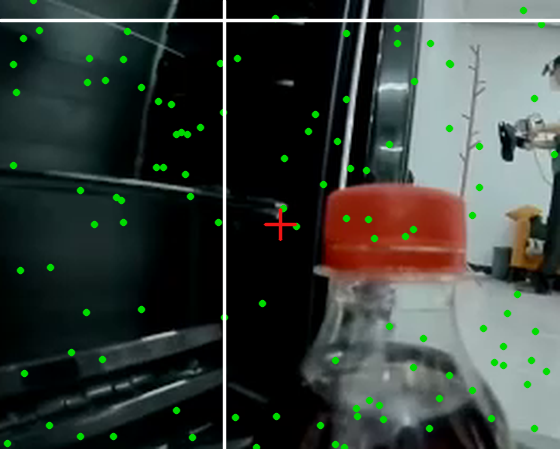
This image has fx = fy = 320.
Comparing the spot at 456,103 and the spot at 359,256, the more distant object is the spot at 456,103.
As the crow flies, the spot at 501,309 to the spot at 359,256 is 1.42 m.
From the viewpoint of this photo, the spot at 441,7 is 2.42 m away.
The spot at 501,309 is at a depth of 1.12 m.
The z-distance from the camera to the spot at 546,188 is 2.39 m.
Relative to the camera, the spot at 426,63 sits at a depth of 2.24 m.
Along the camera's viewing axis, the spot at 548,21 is 2.36 m out.
